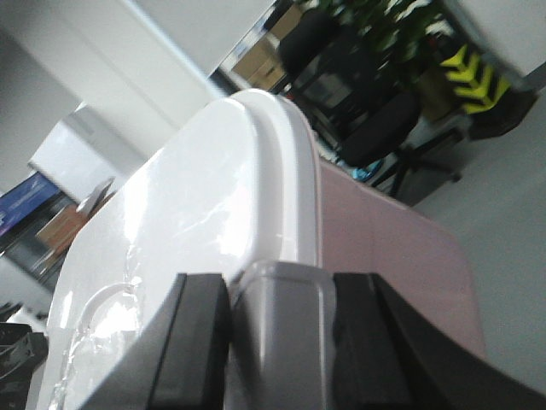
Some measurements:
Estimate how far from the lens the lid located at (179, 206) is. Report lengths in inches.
7.8 inches
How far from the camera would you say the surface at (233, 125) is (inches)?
7.7 inches
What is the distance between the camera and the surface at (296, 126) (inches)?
7.1 inches
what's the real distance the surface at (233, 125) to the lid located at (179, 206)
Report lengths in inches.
1.8 inches
